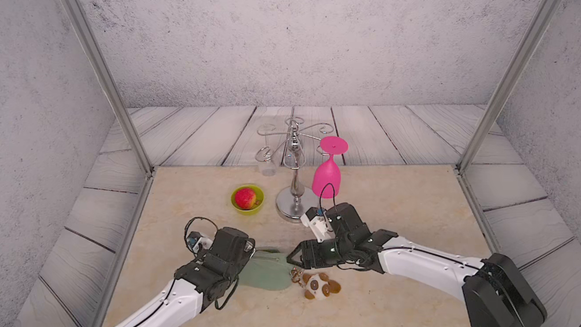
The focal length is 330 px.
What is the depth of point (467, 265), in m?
0.51
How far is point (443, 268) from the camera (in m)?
0.53
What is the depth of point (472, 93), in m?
1.04
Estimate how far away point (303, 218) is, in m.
0.84
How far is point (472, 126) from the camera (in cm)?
114.3
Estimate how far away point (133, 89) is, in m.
1.03
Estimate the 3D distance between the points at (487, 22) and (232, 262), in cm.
90.0
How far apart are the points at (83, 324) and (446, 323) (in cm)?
96.2
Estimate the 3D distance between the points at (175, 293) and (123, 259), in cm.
54.5
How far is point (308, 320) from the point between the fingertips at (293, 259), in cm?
16.9
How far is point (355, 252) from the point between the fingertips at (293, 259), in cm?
22.0
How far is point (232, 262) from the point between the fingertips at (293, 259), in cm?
23.5
